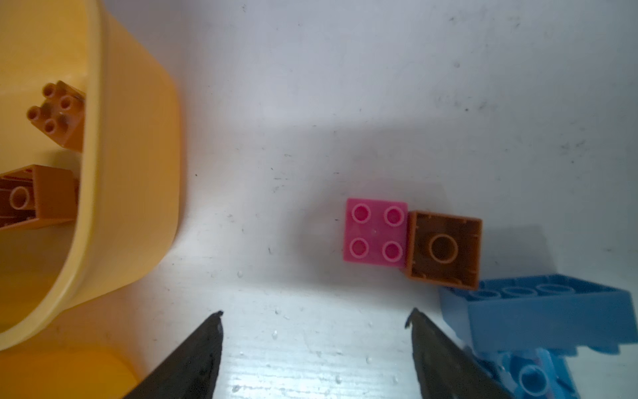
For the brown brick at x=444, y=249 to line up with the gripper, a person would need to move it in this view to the left.
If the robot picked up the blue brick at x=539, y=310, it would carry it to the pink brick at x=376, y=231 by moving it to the left in the frame.
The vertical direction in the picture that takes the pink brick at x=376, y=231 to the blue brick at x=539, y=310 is down.
